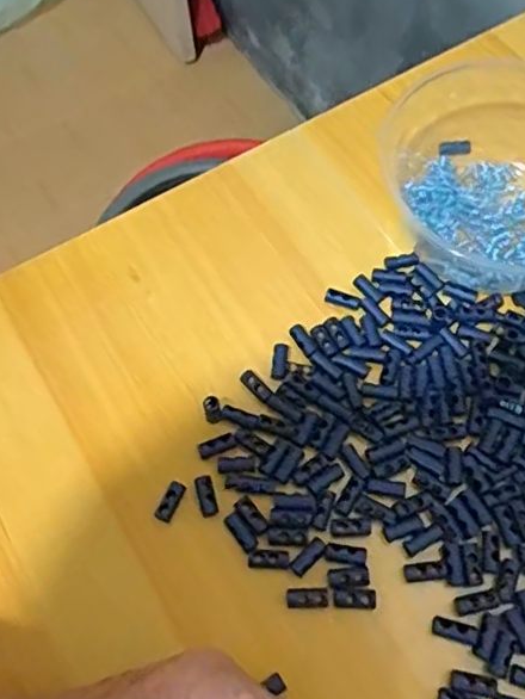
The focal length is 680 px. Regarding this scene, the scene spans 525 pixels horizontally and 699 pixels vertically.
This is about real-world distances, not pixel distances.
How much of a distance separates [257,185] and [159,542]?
0.206 metres

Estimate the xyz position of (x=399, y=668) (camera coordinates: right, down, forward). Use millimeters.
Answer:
(58, 136, 293)

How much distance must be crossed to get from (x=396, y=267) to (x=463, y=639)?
189 millimetres

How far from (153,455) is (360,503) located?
4.03 inches

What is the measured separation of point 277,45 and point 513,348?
834mm

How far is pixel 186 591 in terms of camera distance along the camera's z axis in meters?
0.305

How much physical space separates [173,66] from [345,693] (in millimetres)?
1018

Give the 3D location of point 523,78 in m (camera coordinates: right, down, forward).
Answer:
(0.172, -0.179, 0.444)

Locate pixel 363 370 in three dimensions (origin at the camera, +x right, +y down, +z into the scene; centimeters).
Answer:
(5.2, 1.1, 35.1)

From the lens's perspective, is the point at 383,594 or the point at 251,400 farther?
the point at 251,400

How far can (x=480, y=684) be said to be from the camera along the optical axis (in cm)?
28.7

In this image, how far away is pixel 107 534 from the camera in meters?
0.321

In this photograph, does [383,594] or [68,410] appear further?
[68,410]

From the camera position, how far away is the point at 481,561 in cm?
30.8

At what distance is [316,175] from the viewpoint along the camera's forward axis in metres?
0.408

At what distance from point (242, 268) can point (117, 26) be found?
35.20 inches

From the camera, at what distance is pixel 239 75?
1.104 metres

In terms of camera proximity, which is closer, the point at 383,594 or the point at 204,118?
the point at 383,594

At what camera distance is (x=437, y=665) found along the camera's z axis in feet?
0.962

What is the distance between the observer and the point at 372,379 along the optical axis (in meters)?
0.349

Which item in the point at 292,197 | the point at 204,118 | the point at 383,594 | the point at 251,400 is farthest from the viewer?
the point at 204,118

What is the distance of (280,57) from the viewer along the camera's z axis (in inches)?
40.72

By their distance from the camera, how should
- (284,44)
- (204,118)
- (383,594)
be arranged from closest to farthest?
(383,594) < (284,44) < (204,118)
